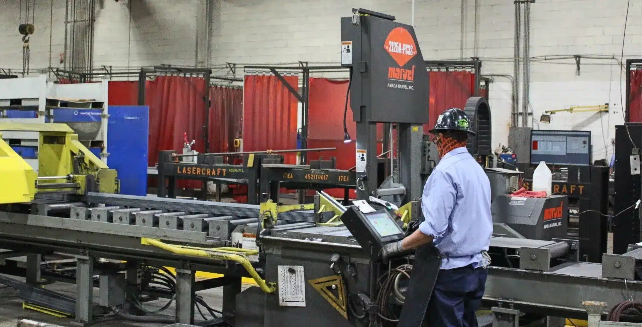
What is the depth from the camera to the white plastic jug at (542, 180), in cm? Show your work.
Opposite edges: (542, 161), (541, 191)
True size parallel to the image plane: about 22.4 cm
Size in the image = sqrt((542 - 541)^2 + (191 - 161)^2) = 30 px
Focal length: about 700 px
Distance = focal length * true size / size in the image = 700 * 22.4 / 30 = 522.7 cm
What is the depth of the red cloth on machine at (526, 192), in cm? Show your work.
Opposite edges: (513, 192), (547, 196)
True size parallel to the image plane: about 23.5 cm
Size in the image = sqrt((547 - 513)^2 + (196 - 192)^2) = 34 px
Distance = focal length * true size / size in the image = 700 * 23.5 / 34 = 483.8 cm
